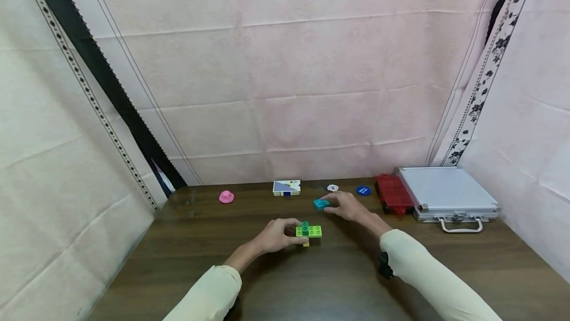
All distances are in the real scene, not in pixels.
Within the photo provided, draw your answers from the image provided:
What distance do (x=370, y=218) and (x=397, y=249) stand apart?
11.1 cm

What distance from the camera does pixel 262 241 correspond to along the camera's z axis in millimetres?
516

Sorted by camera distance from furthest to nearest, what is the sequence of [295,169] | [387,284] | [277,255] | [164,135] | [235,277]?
[295,169]
[164,135]
[277,255]
[387,284]
[235,277]

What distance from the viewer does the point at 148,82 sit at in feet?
1.947

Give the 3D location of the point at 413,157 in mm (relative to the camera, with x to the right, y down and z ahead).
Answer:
(444, -10, 796)

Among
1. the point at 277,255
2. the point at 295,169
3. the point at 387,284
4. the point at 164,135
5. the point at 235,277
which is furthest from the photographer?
the point at 295,169

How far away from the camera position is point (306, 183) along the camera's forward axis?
85.5cm

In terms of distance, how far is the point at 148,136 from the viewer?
2.342 ft

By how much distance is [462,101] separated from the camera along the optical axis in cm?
62.6

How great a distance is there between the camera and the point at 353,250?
58.1 centimetres

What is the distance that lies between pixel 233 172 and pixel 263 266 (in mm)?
361

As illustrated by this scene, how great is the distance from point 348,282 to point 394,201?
28.9 cm

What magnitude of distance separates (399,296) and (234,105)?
629 mm

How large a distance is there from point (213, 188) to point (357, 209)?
20.59 inches

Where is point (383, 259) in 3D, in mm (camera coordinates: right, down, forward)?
(203, 225, 480)

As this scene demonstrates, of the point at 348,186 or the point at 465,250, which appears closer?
the point at 465,250

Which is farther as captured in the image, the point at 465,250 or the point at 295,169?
the point at 295,169

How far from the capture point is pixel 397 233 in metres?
0.467

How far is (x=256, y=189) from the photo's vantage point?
82.7 cm

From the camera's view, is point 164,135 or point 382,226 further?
point 164,135

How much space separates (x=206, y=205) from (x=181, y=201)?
3.75 inches

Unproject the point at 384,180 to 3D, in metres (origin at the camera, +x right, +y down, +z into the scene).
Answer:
(0.327, 0.073, 0.768)

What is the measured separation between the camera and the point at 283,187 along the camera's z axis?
31.29 inches
